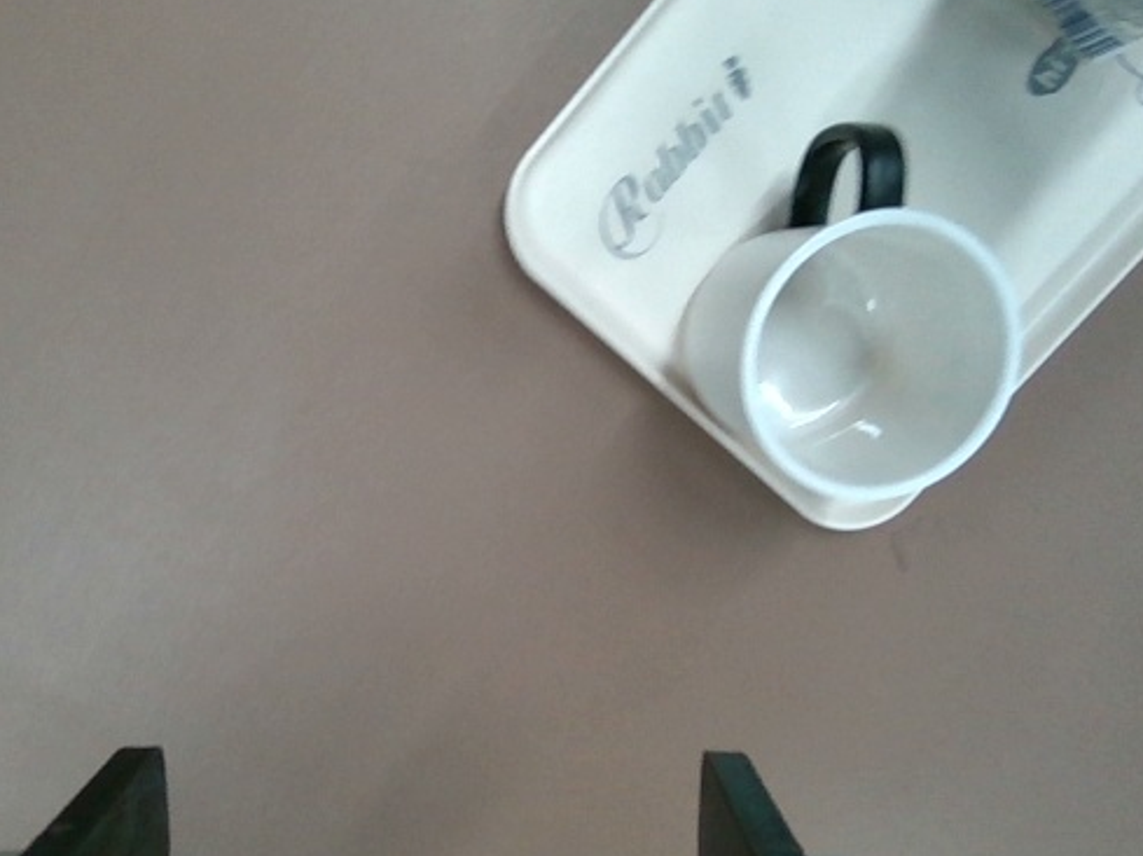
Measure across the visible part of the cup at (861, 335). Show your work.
Real span ≈ 9.4 cm
Edge pixels: (765, 454), (954, 222)
Span in the image = √((954 - 765)² + (454 - 222)²) = 299 px
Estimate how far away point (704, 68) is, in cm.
35.4
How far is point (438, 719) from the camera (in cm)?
41.1
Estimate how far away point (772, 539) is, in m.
0.40
